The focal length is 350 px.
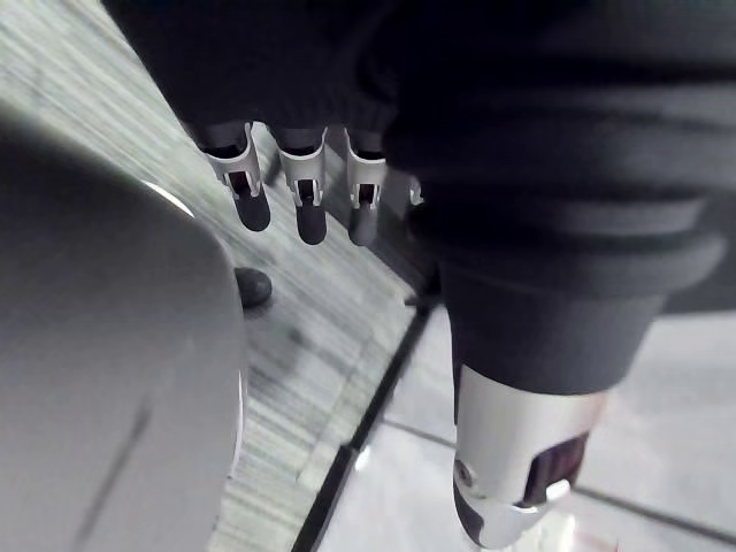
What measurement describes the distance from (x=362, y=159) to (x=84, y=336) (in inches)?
3.93

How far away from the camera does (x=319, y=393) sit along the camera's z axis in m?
0.647

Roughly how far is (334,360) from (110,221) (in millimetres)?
597

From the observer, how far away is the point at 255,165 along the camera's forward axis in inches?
5.63

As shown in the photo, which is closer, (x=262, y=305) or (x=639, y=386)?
(x=639, y=386)

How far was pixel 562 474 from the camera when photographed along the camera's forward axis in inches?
2.76

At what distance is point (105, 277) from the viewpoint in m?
0.084

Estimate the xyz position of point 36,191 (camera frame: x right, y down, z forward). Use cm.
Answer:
(-8.0, -2.2, 8.0)

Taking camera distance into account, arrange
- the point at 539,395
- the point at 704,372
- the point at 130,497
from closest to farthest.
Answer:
the point at 539,395, the point at 130,497, the point at 704,372

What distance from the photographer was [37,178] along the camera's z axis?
8.2cm

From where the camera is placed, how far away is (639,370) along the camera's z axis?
371mm

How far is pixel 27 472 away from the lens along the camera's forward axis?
67mm

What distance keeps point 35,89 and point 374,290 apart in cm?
59.0

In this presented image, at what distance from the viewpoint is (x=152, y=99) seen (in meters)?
0.521

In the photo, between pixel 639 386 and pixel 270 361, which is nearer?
pixel 639 386

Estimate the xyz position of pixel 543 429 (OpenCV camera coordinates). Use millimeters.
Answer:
(31, 27, 63)

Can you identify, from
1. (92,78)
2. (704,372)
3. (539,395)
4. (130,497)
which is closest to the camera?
(539,395)

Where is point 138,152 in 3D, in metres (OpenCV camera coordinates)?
(-0.349, -0.195, 0.509)

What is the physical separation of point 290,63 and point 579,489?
17.29 inches

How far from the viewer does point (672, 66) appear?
0.037m

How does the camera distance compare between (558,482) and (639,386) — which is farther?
(639,386)

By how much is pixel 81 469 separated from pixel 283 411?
578 millimetres

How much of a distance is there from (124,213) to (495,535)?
127 millimetres
